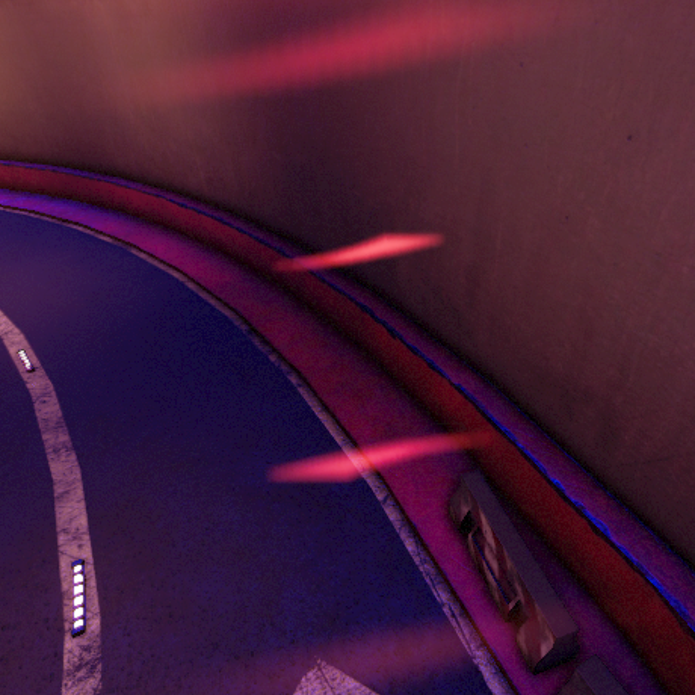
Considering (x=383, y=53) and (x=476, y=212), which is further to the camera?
(x=383, y=53)

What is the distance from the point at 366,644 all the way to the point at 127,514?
463 cm

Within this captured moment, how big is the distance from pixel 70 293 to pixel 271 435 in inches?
379

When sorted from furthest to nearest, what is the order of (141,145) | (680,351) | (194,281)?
(141,145), (194,281), (680,351)

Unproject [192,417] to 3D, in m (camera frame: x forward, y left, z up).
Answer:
(10.43, 3.25, -1.48)

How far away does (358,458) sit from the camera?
919cm

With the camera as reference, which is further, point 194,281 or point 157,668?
point 194,281

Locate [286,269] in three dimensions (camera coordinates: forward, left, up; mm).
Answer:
(13879, 1718, 2237)

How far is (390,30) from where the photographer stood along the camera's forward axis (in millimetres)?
7824

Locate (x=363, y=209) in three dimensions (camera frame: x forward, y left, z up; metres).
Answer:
(10.53, -0.37, 3.04)

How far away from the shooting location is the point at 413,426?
377 inches

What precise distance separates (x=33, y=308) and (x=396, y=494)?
12538 millimetres

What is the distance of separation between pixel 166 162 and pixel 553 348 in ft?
53.4

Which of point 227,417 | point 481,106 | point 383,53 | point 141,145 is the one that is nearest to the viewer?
point 481,106

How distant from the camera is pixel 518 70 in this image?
5.90 metres

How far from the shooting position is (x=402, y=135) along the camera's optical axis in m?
8.46

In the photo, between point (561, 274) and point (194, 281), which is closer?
point (561, 274)

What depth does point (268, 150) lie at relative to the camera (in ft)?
43.0

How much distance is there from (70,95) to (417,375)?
19.3 metres

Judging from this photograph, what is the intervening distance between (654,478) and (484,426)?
2747 millimetres

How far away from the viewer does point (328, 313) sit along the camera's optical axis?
12639 millimetres

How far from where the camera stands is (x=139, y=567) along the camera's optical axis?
773cm

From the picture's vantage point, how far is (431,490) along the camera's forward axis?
27.3 feet
